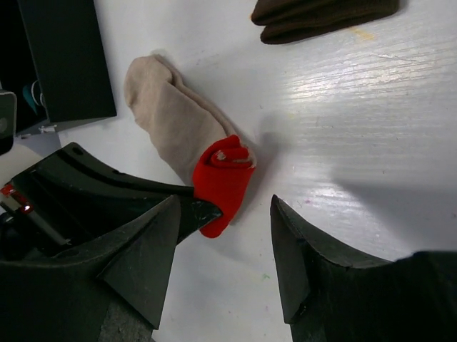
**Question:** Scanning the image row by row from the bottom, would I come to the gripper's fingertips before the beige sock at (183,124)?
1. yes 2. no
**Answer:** 1. yes

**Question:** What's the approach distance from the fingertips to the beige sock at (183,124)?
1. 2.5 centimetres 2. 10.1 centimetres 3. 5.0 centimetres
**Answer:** 2. 10.1 centimetres

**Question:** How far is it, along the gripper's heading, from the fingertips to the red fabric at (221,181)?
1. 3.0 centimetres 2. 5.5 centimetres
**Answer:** 1. 3.0 centimetres

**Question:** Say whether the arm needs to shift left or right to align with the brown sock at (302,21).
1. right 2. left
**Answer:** 1. right

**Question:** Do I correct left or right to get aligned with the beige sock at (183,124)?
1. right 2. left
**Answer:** 2. left

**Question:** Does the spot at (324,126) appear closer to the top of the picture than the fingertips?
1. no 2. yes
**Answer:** 2. yes

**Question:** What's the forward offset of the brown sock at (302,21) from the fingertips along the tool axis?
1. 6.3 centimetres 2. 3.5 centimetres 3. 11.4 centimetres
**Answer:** 1. 6.3 centimetres

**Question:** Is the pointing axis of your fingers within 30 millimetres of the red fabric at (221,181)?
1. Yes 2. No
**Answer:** 1. Yes

